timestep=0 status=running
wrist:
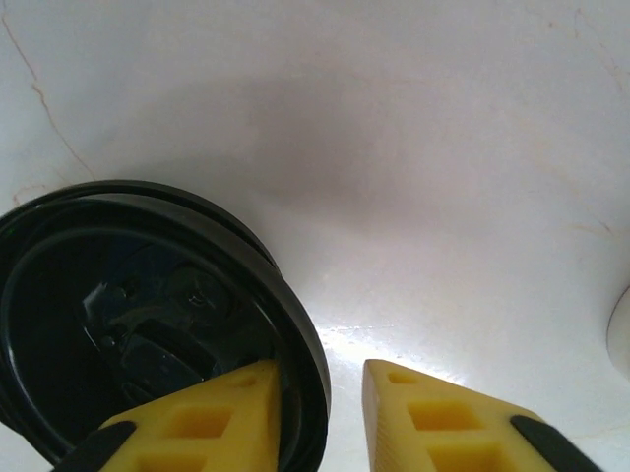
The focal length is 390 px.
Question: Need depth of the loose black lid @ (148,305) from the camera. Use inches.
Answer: 4.2 inches

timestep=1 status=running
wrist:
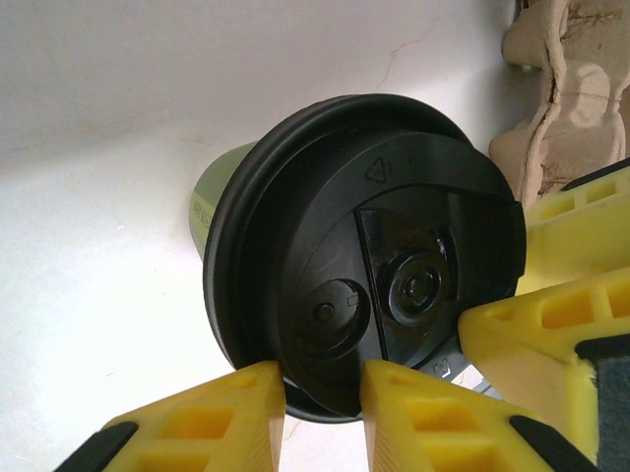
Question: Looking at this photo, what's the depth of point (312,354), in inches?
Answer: 3.3 inches

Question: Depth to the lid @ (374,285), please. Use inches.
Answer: 3.4 inches

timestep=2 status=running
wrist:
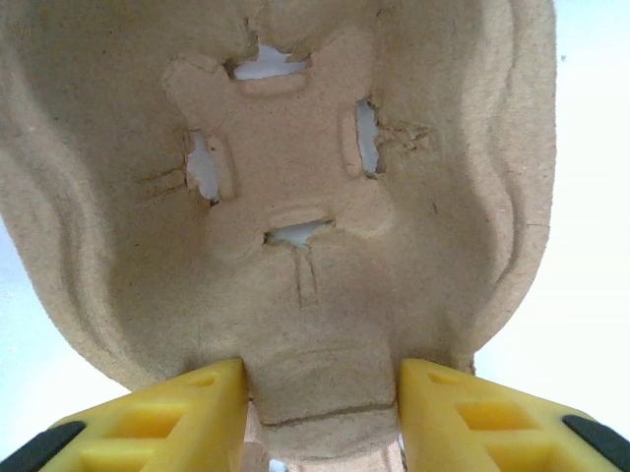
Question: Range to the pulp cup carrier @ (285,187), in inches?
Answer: 4.5 inches

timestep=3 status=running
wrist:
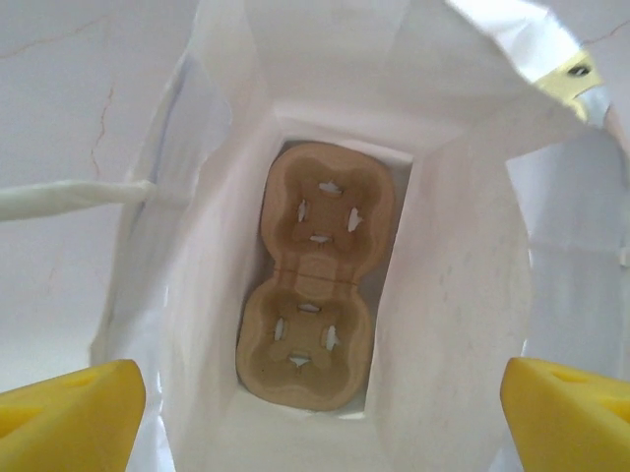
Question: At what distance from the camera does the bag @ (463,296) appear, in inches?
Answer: 8.0 inches

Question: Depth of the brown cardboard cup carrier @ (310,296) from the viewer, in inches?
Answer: 12.5 inches

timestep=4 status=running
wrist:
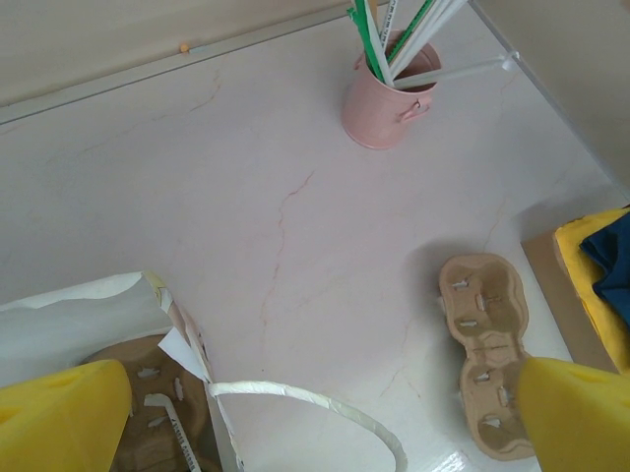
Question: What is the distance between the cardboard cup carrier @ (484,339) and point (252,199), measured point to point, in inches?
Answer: 12.2 inches

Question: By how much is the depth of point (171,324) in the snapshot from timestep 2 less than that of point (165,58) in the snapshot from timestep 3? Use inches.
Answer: 10.7 inches

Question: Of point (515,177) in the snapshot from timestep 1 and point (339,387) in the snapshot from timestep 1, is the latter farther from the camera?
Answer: No

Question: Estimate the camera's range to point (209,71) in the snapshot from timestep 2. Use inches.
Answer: 4.0 inches

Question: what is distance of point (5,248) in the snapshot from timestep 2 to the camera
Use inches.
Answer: 4.6 inches

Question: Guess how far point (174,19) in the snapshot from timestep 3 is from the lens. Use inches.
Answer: 14.2 inches

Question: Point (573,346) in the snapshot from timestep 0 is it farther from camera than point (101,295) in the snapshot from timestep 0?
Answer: Yes

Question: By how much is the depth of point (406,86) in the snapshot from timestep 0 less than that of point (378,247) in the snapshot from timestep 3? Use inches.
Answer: 8.1 inches

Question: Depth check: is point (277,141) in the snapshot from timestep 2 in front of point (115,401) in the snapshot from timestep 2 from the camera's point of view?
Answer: No

